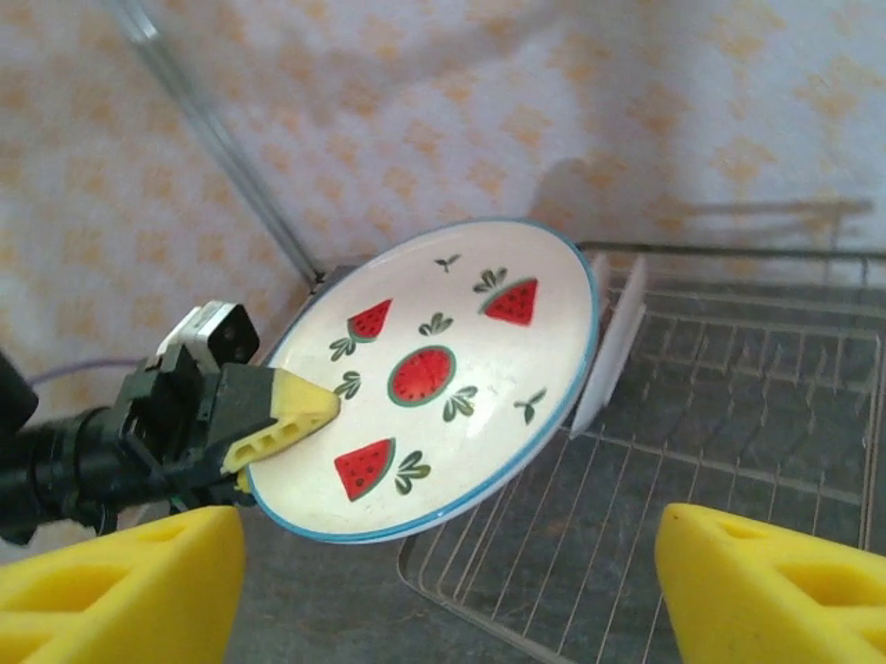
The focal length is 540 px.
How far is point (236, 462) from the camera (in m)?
0.275
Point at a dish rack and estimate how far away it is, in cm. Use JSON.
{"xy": [745, 407], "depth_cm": 51.9}
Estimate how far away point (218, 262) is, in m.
0.874
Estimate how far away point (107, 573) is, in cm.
7.0
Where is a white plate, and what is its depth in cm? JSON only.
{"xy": [447, 425], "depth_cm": 25.3}
